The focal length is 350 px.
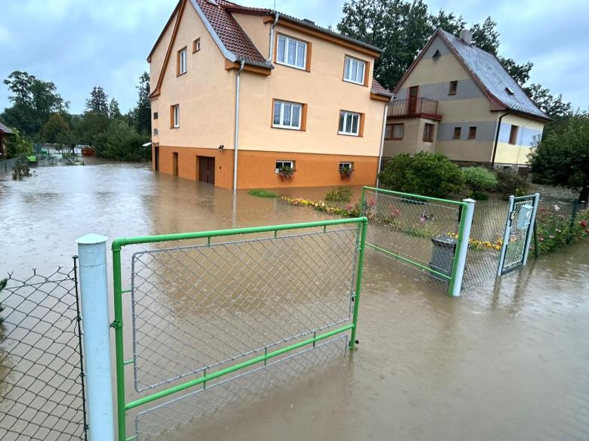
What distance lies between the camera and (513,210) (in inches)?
237

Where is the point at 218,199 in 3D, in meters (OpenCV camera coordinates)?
(-2.83, -0.77, 12.68)

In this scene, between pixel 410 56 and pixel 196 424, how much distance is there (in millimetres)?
37136

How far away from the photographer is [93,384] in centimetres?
186

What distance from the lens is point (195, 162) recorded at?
59.7 ft

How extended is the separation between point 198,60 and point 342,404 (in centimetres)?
1729

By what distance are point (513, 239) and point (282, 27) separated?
12714mm

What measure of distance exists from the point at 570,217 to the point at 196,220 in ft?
32.9

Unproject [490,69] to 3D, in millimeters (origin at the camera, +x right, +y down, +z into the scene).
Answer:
(13887, -10824, 25817)

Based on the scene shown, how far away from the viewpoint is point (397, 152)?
25.0 m

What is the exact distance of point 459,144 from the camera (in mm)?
24057

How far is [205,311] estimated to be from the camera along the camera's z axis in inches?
168

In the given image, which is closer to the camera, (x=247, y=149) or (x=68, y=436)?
(x=68, y=436)

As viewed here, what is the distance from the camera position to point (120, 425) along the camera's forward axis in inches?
85.3

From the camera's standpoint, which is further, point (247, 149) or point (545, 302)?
point (247, 149)

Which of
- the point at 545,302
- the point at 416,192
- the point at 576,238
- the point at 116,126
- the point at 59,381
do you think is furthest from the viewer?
the point at 116,126

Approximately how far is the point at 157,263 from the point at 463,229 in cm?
489

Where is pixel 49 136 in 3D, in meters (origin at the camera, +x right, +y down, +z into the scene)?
(-42.76, -14.70, 57.58)

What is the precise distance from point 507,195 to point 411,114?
872cm

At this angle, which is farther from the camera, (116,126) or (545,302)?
(116,126)

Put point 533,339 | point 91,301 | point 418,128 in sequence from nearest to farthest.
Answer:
point 91,301 < point 533,339 < point 418,128

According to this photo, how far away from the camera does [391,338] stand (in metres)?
3.98

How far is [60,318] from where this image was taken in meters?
3.71
